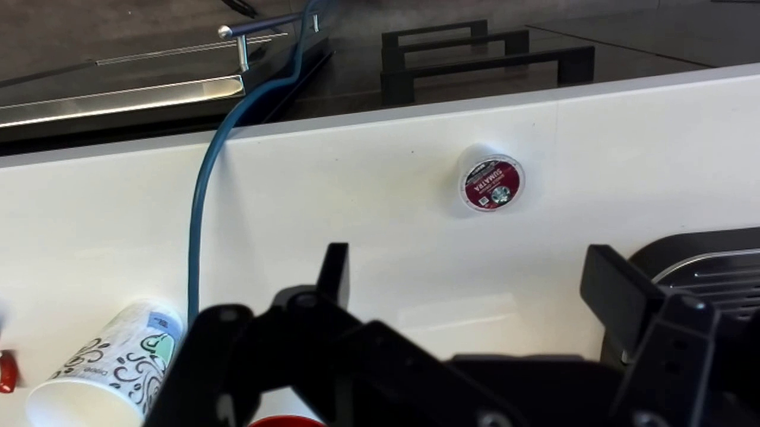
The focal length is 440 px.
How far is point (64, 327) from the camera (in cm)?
44.9
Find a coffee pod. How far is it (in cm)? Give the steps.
Location: (492, 182)
Edge pixels: (459, 178), (523, 176)
Span in pixels = sqrt((523 - 459)**2 + (178 - 176)**2) = 64 px
Physical span ~ 4.7 cm
Depth = focal length * physical span / span in pixels = 440 * 4.7 / 64 = 32.3 cm
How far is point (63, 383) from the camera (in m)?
0.339
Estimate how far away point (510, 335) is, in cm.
45.9
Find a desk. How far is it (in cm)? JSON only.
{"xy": [355, 196], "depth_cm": 38.0}
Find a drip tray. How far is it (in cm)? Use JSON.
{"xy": [719, 267], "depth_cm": 37.6}
